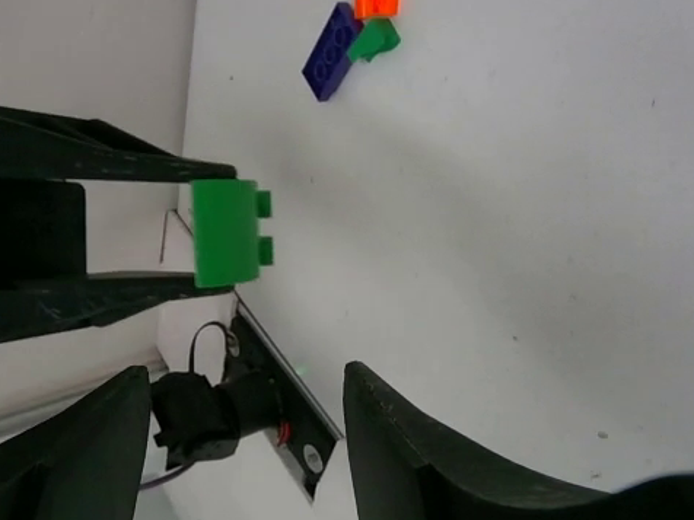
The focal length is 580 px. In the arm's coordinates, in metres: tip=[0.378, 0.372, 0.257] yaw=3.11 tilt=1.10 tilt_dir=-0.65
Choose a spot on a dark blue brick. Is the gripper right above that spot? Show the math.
Dark blue brick: at (327, 66)
Going straight down, the gripper lands at: (673, 253)
Error right in the image ≈ -0.242 m
Error up in the image ≈ 0.092 m
Image right, in the arm's axes = (cos(yaw), sin(yaw)) = (cos(3.11), sin(3.11)) = (-1.000, 0.032)
Image up, in the arm's axes = (-sin(yaw), cos(yaw)) = (-0.032, -1.000)
Move = error right × image right + error up × image up = -0.242 × (-1.000, 0.032) + 0.092 × (-0.032, -1.000) = (0.239, -0.100) m
Goal = tip + move = (0.378, 0.372) + (0.239, -0.100) = (0.617, 0.272) m
Distance to move = √(0.239² + (-0.100)²) = 0.259 m
Lined up (within 0.02 m)? 0.259 ≥ 0.02, so no
